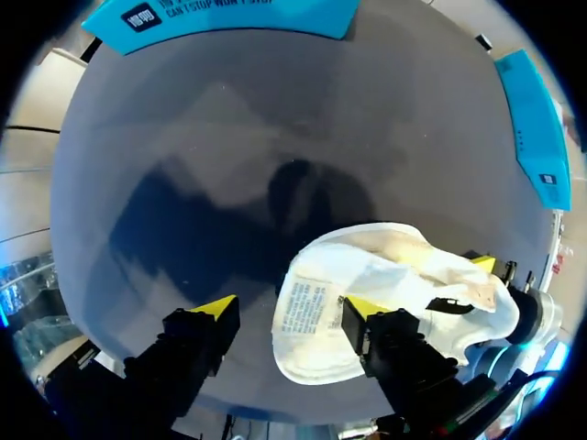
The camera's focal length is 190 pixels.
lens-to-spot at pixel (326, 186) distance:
7 inches
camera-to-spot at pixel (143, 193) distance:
7 inches
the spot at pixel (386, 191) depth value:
7 inches
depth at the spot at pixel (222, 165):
7 inches
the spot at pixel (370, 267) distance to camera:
5 inches
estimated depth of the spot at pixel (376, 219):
7 inches
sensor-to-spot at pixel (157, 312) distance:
8 inches
